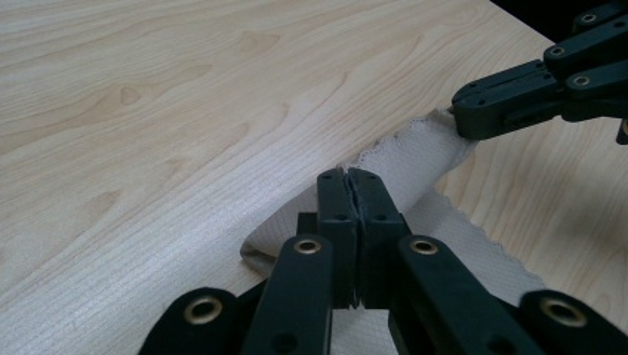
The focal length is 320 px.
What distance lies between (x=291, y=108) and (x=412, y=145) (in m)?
0.10

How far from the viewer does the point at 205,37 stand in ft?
0.80

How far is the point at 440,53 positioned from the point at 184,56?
0.751ft

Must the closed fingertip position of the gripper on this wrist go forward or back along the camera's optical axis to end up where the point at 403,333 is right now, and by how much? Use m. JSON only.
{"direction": "back", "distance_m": 0.044}

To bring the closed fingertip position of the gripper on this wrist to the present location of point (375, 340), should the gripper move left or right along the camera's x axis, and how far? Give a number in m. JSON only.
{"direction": "right", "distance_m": 0.019}

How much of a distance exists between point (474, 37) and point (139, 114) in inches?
13.03

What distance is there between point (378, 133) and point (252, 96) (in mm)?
92

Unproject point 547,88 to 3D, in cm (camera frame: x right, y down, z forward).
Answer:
(9.8, -3.8, 13.4)

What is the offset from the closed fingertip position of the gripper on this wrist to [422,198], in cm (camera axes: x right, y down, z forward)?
(6.0, 0.6, 9.2)

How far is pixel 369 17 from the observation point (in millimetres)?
313

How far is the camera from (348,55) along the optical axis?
10.70 inches

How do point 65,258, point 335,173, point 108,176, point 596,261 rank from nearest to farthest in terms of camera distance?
point 335,173
point 65,258
point 108,176
point 596,261

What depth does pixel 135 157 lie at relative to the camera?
0.18 metres

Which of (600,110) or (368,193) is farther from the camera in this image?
(600,110)

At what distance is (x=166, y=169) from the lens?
0.582 feet

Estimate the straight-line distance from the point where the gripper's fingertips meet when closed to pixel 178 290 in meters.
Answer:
0.09

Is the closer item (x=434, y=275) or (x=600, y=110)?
(x=434, y=275)

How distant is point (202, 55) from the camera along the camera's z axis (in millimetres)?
232

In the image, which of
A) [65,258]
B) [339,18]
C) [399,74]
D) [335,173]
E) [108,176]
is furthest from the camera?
[339,18]

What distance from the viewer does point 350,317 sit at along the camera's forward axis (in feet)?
0.50

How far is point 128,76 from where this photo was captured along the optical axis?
0.678 ft

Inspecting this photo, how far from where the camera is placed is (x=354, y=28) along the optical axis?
0.969ft

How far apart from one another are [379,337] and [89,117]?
0.647 feet

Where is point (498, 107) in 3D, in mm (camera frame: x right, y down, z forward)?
(81, -31, 141)

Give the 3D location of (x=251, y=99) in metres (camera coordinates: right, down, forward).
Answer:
(-0.043, -0.053, 0.219)

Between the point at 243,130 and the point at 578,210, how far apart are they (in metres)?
0.24

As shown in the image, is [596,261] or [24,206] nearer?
[24,206]
